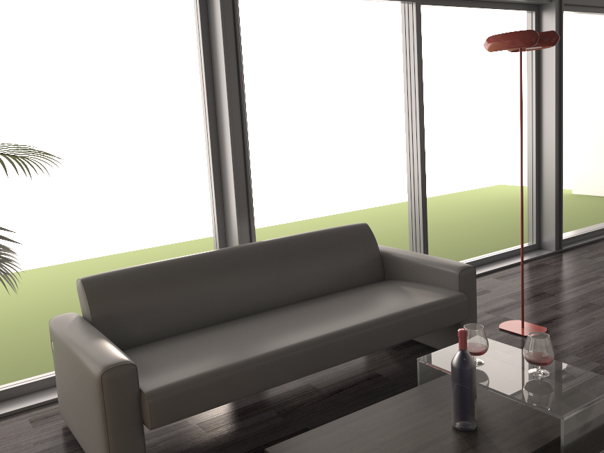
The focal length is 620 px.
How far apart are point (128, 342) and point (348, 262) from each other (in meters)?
1.38

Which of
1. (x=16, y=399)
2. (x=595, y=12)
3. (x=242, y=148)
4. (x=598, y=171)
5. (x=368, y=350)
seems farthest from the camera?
(x=598, y=171)

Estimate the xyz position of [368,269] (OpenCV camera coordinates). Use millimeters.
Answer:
(404, 258, 3759)

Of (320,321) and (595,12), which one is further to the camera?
(595,12)

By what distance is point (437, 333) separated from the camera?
3550 mm

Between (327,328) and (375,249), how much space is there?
3.46 ft

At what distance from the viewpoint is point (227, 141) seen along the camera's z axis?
3686 millimetres

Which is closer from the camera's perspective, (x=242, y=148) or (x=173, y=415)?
(x=173, y=415)

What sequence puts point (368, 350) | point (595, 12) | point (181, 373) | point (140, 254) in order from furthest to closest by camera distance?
point (140, 254) → point (595, 12) → point (368, 350) → point (181, 373)

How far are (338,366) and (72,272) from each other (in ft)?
11.8

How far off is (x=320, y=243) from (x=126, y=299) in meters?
1.19

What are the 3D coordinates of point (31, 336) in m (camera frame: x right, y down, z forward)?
(-1.88, 0.77, 4.27)

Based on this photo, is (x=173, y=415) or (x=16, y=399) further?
(x=16, y=399)

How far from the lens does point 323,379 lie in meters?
3.33

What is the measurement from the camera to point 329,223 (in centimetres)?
787

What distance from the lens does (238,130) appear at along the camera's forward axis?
370cm

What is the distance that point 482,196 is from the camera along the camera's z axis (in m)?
9.26

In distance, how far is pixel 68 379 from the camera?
267 centimetres

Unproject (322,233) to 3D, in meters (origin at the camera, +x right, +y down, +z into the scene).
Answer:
(0.12, 0.04, 3.68)

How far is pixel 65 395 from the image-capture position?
2.77 meters

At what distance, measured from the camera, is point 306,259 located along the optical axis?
3.53m

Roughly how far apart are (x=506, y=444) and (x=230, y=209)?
7.10 ft

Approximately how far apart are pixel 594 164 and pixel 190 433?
7659mm
